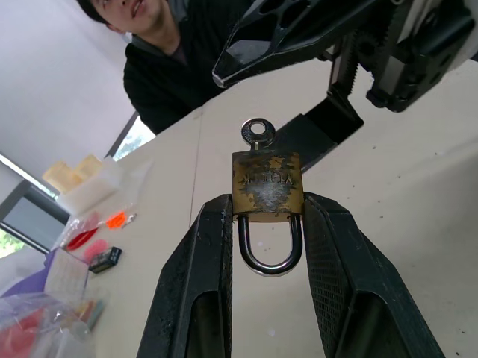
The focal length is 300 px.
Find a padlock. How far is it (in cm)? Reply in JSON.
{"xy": [267, 192], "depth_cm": 9.8}
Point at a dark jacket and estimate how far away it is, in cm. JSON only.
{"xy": [165, 89], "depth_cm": 84.5}
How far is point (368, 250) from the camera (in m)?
0.066
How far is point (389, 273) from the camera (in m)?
0.062
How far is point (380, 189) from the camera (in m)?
0.251
